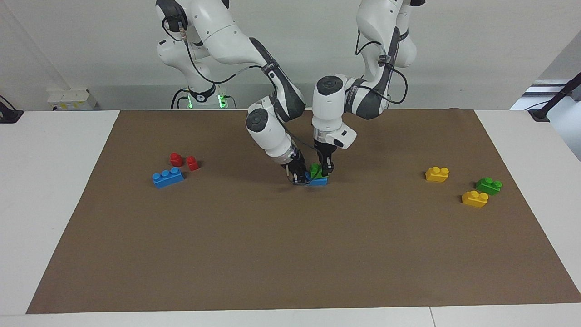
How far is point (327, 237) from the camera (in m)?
0.90
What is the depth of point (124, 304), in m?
0.78
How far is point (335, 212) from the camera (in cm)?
95.9
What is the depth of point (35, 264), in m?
0.84
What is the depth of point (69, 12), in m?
1.47
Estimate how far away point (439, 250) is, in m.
0.89
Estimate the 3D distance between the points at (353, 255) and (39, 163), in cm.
119.2
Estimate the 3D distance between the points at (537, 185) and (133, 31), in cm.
205.1
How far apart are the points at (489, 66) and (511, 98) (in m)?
0.47
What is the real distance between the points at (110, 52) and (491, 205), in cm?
207.1
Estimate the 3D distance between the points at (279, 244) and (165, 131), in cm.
67.5
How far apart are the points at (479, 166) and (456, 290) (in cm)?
51.3
